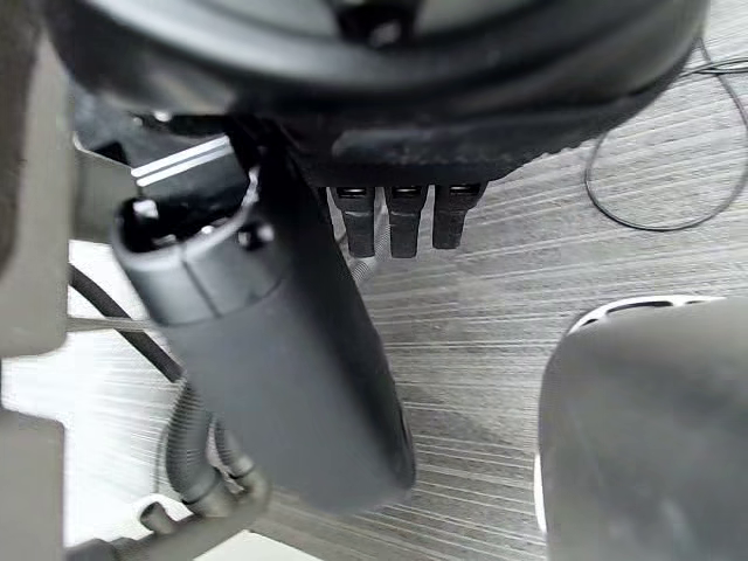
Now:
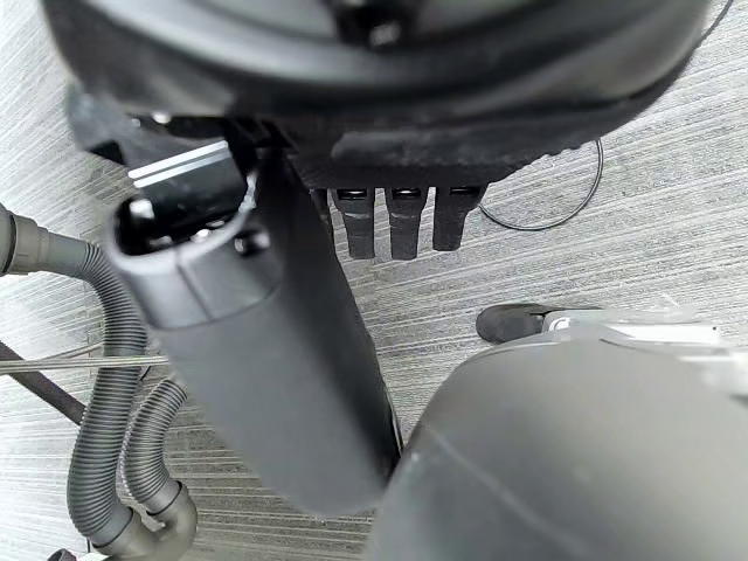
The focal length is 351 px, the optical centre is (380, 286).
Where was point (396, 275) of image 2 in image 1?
[484, 267]
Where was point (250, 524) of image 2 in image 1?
hidden
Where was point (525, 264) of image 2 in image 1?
[640, 269]
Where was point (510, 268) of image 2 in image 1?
[621, 271]
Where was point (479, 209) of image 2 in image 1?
[591, 202]
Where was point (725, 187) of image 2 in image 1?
out of view
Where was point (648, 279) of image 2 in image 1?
out of view
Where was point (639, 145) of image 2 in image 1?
out of view
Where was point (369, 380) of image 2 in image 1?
on the gripper
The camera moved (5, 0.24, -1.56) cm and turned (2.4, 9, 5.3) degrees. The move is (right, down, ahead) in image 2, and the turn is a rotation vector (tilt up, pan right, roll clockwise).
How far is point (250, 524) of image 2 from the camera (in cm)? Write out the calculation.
Match in image 1: hidden, so can't triangulate
Depth by eye ≈ 75.2 cm
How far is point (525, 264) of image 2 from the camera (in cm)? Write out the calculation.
Match in image 1: (640, 269)
Lens distortion: small
Corrected for the turn = (640, 269) rotated by (-2.4, -9, -5.3) degrees = (561, 265)
Disparity in x = 561 - 525 = 36 px
Pixels from centre = 561 - 380 = 181 px
Depth = (focal length * move right - pixels from centre * move ahead) / disparity = (351 * 5 - 181 * (-1.56)) / 36 = (1755 - (-282.36)) / 36 = 2037.36 / 36 = 56.6 cm
